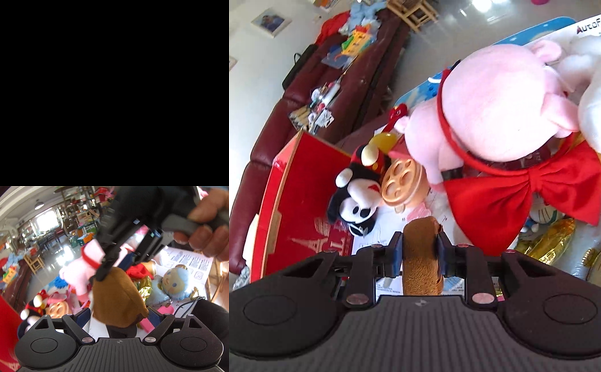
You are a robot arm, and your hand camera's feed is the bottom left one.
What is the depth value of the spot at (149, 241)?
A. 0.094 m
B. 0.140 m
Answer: B
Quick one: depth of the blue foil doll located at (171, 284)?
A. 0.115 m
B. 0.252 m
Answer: B
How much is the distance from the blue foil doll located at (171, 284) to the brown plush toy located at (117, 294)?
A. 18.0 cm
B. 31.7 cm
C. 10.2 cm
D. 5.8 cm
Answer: A
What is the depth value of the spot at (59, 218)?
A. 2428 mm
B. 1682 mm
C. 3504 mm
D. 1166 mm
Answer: C
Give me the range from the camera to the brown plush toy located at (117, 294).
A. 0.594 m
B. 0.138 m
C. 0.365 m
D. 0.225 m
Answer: B
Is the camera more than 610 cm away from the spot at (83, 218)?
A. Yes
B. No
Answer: B
